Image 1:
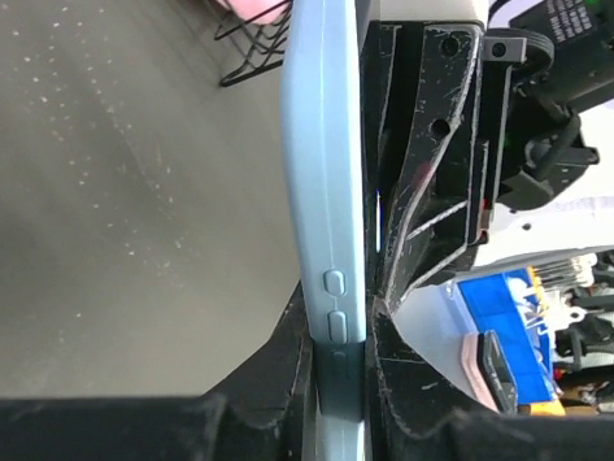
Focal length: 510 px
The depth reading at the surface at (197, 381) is 34.8 centimetres.
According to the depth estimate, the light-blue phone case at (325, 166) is 8.0 centimetres from the camera.
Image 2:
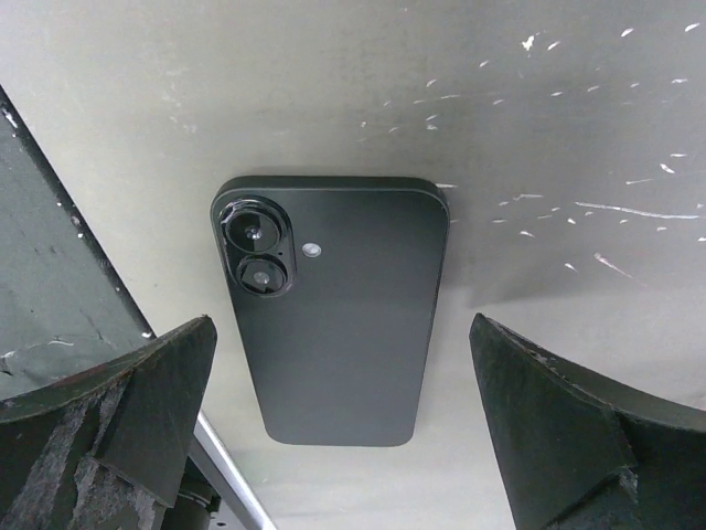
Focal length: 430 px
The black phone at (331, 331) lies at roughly 16.4 centimetres from the camera.
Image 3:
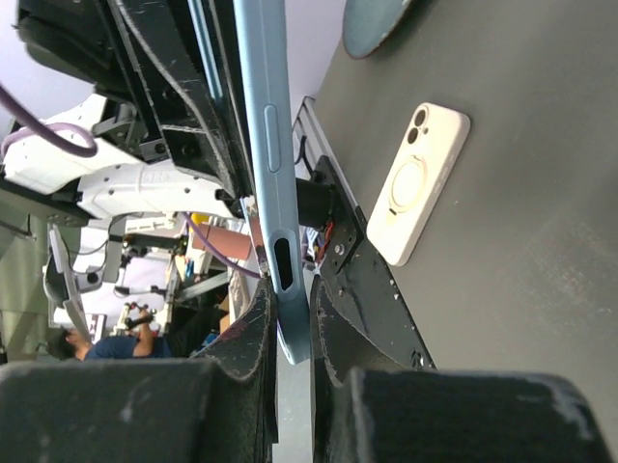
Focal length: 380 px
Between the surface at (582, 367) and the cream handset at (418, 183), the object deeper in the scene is the cream handset at (418, 183).
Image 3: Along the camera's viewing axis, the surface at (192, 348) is 293.2 centimetres out.
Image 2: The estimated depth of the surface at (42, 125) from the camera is 11.8 centimetres.
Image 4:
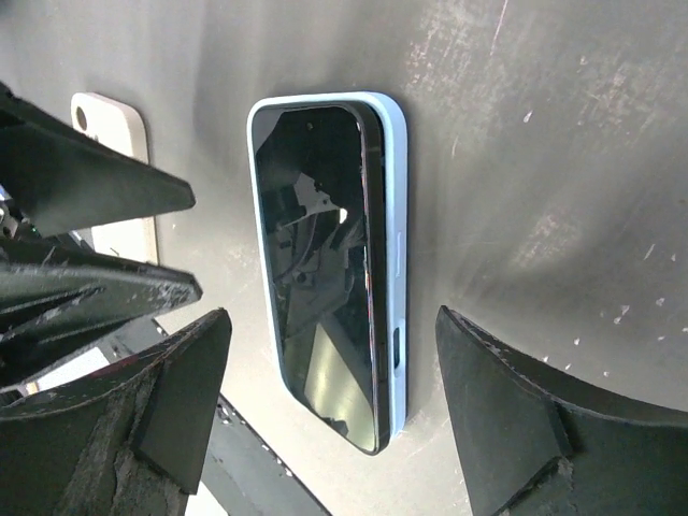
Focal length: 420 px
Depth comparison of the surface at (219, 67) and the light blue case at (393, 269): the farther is the surface at (219, 67).
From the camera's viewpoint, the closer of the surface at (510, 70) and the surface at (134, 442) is the surface at (134, 442).
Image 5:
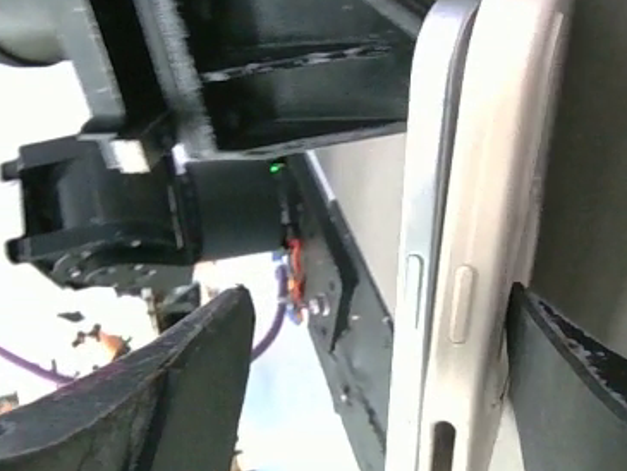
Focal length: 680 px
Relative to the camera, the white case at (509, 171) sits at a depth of 11.6 centimetres.
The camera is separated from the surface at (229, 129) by 18.1 centimetres.
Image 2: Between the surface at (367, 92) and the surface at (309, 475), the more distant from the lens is the surface at (309, 475).
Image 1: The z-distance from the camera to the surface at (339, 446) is 12.0 centimetres.
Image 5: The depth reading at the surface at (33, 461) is 6.6 centimetres.
